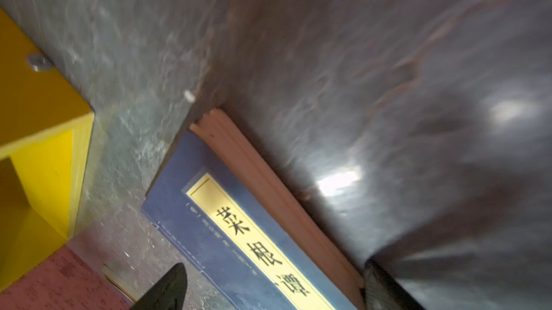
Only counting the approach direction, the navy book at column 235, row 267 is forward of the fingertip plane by 2.0 cm.
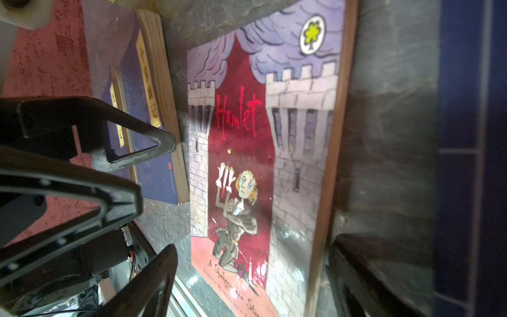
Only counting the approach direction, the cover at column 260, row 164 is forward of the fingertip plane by 3.5 cm.
